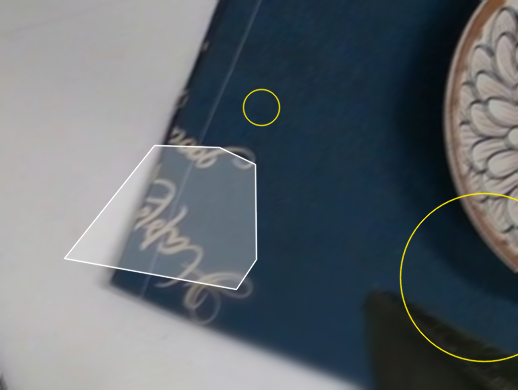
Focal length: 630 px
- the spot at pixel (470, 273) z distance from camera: 15.0 inches
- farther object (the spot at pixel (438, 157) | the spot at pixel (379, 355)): The spot at pixel (438, 157)
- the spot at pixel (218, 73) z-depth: 14.0 inches
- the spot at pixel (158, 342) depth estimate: 13.2 inches
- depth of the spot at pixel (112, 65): 13.5 inches
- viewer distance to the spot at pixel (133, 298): 13.2 inches
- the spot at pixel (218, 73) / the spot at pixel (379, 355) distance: 9.5 inches
